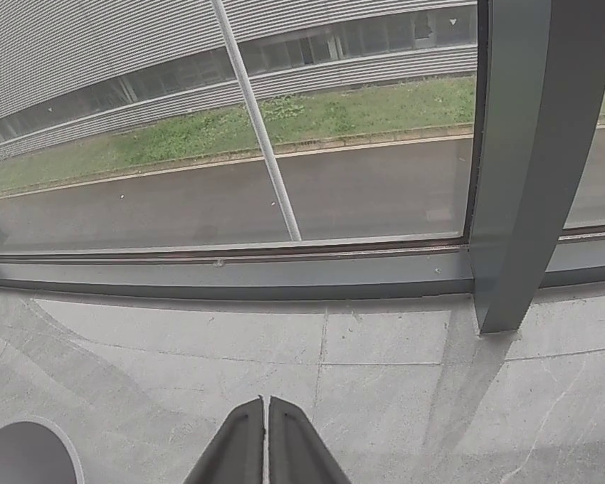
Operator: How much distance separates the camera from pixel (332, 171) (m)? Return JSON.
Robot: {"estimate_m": 0.573}
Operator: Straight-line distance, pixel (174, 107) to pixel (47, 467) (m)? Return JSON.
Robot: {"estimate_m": 0.566}
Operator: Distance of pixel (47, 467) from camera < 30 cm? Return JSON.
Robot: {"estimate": false}
